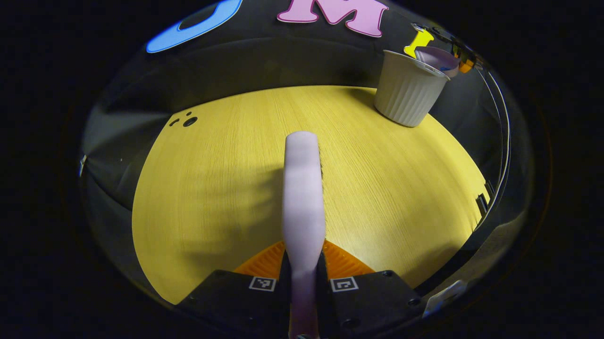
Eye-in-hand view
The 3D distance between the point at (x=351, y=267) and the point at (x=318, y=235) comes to 4 cm.
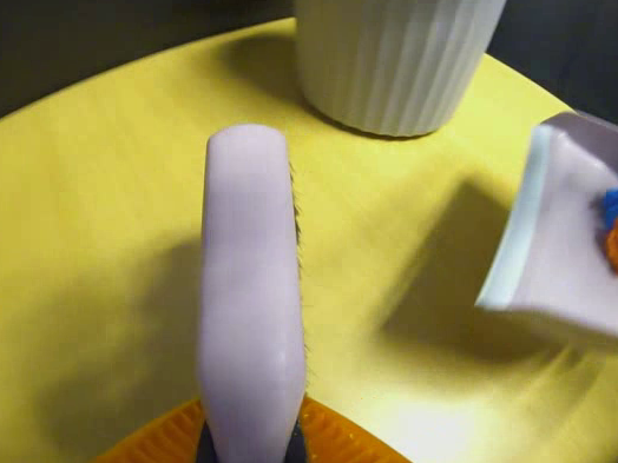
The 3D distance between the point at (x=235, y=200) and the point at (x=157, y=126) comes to 27 cm.
